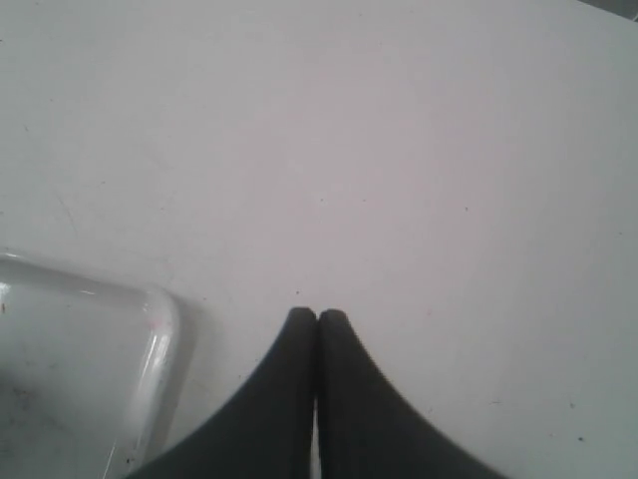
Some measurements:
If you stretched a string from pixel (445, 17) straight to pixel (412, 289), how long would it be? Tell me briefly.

It's about 0.233 m.

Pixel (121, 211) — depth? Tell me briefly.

I'd estimate 0.331 m.

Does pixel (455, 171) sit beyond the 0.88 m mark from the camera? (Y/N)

N

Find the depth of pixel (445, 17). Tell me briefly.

Approximately 0.410 m.

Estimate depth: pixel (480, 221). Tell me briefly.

Around 0.348 m.

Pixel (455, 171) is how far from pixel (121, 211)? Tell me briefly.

0.236 m

